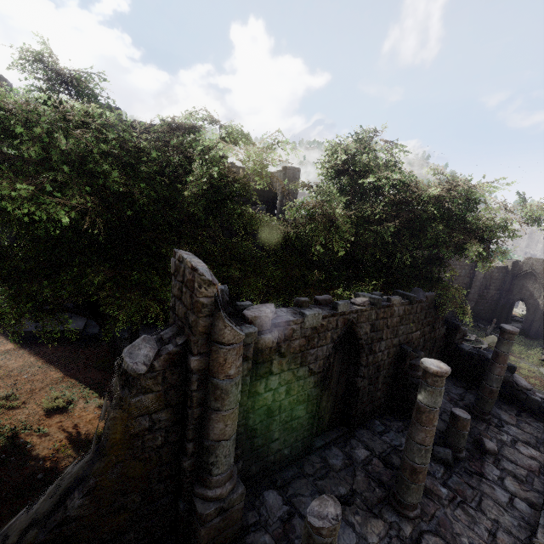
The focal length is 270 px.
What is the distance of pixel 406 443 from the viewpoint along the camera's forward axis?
679 cm

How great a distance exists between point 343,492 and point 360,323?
4.52 metres

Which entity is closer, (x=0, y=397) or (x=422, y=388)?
(x=422, y=388)

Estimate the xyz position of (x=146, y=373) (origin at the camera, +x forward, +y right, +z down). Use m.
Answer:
(4.54, -2.09, 1.70)

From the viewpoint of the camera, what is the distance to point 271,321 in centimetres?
616

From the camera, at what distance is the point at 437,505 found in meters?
7.19

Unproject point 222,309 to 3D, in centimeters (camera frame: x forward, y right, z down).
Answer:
(479, -88, 67)

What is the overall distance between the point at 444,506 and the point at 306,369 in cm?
514

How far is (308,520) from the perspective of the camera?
4.53 meters

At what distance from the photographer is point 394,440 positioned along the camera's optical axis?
9367 millimetres

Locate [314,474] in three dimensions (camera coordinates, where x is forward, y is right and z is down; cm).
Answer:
(765, 118, 570)

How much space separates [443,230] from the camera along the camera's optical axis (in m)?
10.3

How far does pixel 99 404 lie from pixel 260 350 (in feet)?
27.9

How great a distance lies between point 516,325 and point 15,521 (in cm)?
5379

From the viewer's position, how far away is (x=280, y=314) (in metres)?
6.71

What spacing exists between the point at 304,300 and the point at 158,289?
4101 mm

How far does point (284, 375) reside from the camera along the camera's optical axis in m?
6.77

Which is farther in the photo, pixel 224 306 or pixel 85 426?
pixel 85 426

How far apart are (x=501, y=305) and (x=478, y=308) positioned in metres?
2.95

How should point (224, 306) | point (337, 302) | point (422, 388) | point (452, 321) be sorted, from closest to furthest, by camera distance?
point (224, 306) → point (422, 388) → point (337, 302) → point (452, 321)

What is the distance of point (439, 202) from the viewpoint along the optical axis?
9.85 meters

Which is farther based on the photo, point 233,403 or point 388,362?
point 388,362

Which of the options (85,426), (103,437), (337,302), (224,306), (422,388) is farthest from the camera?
(85,426)
